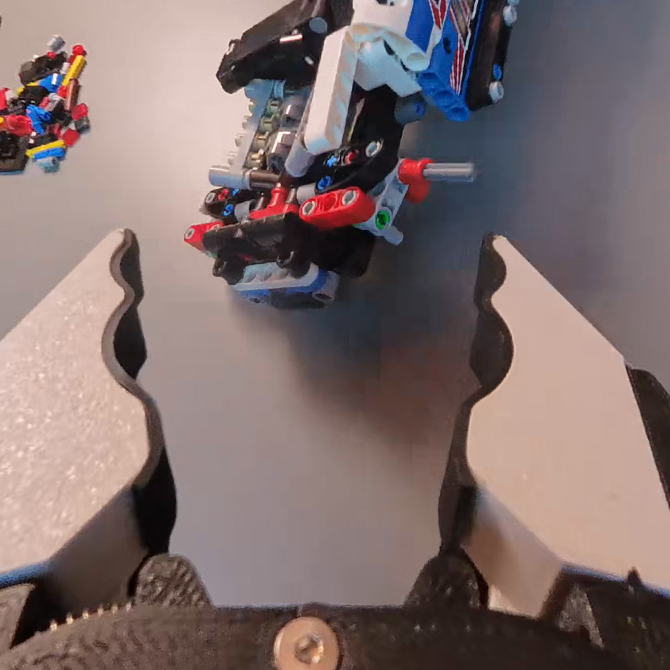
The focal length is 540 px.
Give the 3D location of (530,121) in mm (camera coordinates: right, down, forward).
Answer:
(76, -85, 207)

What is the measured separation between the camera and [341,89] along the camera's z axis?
0.438ft

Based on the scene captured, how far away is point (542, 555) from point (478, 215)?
0.505ft

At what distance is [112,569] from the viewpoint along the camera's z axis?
7.0 cm

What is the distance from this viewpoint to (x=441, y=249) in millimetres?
199

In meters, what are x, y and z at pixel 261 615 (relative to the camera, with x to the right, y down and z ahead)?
(-0.007, 0.027, 0.056)

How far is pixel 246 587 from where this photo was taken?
0.177 m

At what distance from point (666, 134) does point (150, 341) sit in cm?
20.9

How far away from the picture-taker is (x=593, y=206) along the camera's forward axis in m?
0.189

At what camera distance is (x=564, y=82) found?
209 millimetres

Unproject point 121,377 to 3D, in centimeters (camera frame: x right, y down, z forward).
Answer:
(-3.5, 0.6, 8.7)

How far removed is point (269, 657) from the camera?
53mm

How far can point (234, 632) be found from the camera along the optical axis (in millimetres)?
54

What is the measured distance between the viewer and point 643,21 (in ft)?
0.684
